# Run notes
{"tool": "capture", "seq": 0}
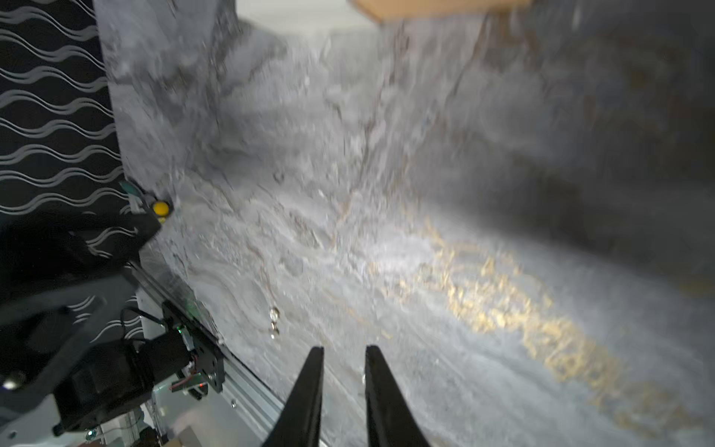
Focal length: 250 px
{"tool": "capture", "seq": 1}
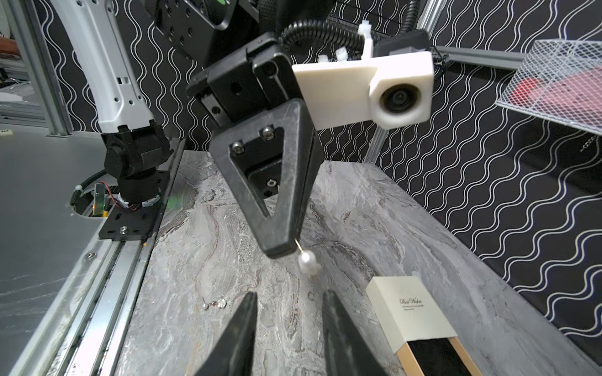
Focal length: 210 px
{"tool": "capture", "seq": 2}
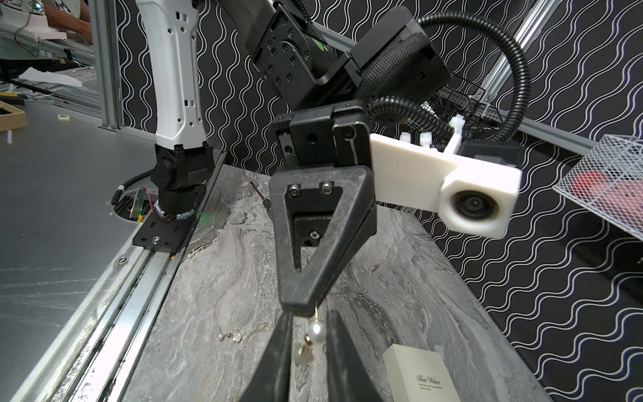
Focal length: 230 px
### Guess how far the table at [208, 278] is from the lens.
Around 38.1 centimeters.

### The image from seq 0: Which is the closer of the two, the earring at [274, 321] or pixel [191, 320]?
The earring at [274, 321], I think.

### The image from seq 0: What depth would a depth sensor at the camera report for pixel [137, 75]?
About 37.2 centimeters from the camera.

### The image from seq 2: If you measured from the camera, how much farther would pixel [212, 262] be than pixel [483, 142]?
It's 25.7 centimeters deeper.

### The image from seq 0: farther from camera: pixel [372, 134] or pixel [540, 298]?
Pixel [372, 134] lies farther out.

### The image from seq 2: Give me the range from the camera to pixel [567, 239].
That's 48.7 centimeters.

